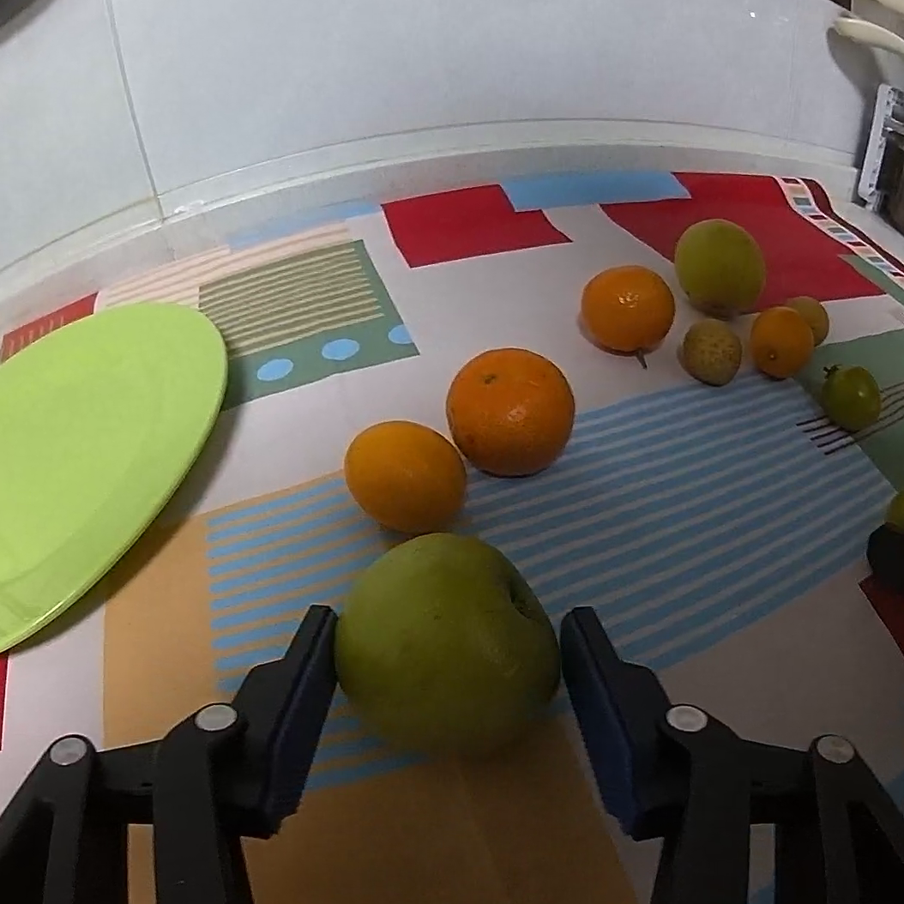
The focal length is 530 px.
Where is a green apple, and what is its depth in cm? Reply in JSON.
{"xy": [448, 658], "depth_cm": 9.2}
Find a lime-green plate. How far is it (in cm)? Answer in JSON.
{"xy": [49, 468], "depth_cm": 18.9}
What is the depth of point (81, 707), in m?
0.12
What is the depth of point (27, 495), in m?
0.18
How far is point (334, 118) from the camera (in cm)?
28.4
